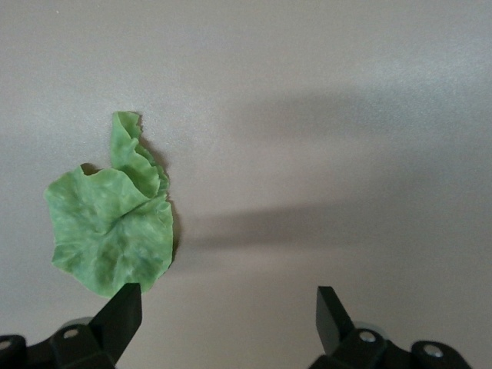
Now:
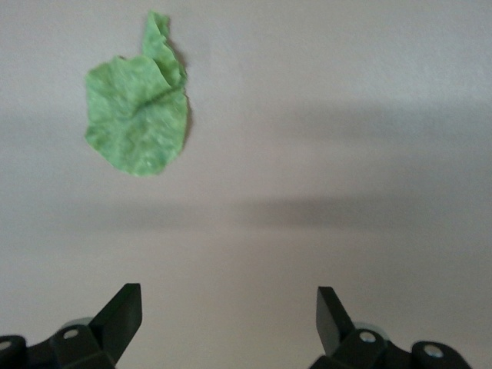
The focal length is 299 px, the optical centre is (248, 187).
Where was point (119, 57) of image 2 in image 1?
[84, 167]
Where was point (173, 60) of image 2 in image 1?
[149, 167]
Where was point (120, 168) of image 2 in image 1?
[99, 292]
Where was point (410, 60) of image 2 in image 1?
[437, 132]
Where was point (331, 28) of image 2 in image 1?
[338, 105]
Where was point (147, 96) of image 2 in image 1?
[122, 211]
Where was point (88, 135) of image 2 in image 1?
[55, 258]
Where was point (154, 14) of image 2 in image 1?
[121, 116]
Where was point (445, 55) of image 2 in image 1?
[478, 123]
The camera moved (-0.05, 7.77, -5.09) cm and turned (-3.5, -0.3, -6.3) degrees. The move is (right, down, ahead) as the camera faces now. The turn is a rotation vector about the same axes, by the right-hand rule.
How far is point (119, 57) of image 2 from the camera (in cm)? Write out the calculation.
Match in image 1: (84, 167)
Lens distortion: small
Without the rotation = (84, 167) rotated by (3.5, 0.3, 6.3) degrees = (89, 131)
Parallax in y = 131 - 57 = 74 px
Pixels from centre = 131 - 187 = -56 px
Depth = (focal length × move down - pixels from centre × move ahead) / parallax = (299 × 7.77 - (-56) × (-5.09)) / 74 = (2323.23 - 285.04) / 74 = 2038.19 / 74 = 27.5 cm
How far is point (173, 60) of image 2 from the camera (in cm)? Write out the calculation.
Match in image 1: (149, 167)
Lens distortion: small
Without the rotation = (149, 167) rotated by (3.5, 0.3, 6.3) degrees = (154, 138)
Parallax in y = 138 - 60 = 78 px
Pixels from centre = 138 - 187 = -49 px
Depth = (focal length × move down - pixels from centre × move ahead) / parallax = (299 × 7.77 - (-49) × (-5.09)) / 78 = (2323.23 - 249.41) / 78 = 2073.82 / 78 = 26.6 cm
